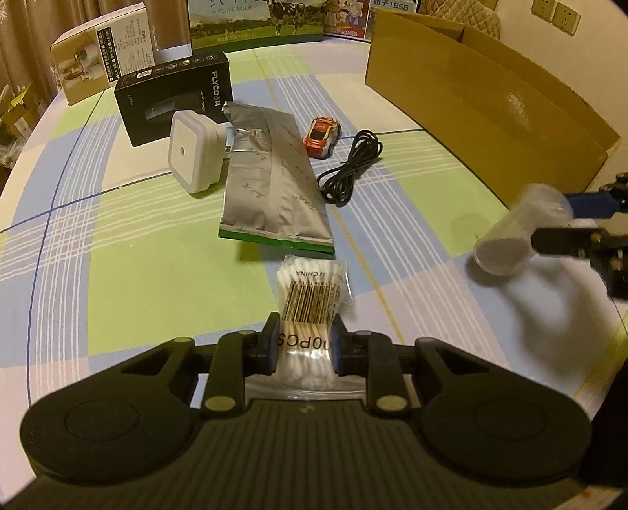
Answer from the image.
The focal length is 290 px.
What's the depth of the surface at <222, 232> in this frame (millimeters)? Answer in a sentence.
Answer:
The z-distance from the camera to the surface at <222, 232> is 184 millimetres.
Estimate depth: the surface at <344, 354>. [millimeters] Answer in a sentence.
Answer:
The range from the camera to the surface at <344, 354> is 98 millimetres.
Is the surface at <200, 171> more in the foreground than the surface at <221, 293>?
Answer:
no
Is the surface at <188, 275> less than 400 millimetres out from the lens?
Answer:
yes
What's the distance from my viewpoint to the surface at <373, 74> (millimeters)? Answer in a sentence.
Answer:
The surface at <373, 74> appears at a camera distance of 369 millimetres.
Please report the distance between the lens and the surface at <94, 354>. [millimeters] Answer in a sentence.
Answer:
The photo places the surface at <94, 354> at a depth of 161 millimetres.
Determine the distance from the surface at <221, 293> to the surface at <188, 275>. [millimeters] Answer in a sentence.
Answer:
The actual distance between the surface at <221, 293> and the surface at <188, 275> is close to 31 millimetres.
